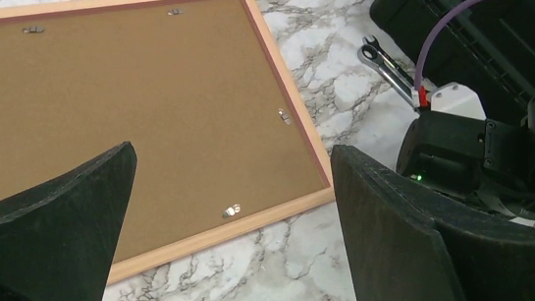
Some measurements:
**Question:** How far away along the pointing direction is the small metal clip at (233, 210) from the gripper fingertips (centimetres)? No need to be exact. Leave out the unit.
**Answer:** 10

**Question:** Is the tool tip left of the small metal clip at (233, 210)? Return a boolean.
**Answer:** False

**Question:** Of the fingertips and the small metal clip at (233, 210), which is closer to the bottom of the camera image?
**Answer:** The small metal clip at (233, 210)

